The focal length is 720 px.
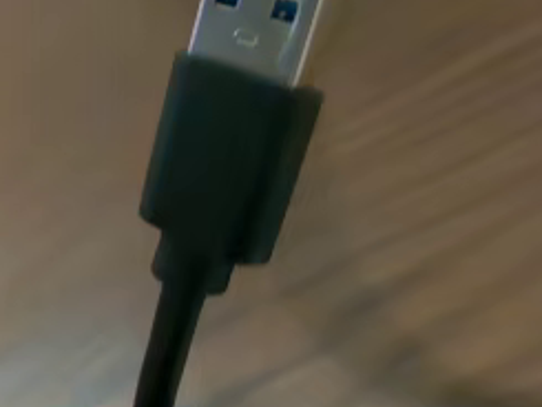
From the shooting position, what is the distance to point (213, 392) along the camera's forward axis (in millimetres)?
269

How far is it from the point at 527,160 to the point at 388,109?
0.175ft

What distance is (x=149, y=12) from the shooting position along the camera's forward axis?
28.0 centimetres

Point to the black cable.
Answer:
(173, 337)

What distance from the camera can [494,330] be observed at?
28.0 centimetres

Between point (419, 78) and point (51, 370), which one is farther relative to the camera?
point (419, 78)

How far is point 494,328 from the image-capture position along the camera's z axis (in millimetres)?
280

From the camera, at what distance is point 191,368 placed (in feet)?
0.885

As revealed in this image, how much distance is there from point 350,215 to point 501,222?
0.177ft

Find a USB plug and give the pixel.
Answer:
(237, 71)

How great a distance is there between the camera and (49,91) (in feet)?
0.898

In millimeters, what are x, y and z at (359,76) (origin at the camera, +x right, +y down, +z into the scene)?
(31, -48, 284)

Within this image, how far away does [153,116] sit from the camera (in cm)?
27.6

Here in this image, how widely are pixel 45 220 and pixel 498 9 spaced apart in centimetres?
18.8

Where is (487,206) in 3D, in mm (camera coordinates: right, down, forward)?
(77, 2, 284)

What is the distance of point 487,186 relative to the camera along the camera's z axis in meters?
0.285
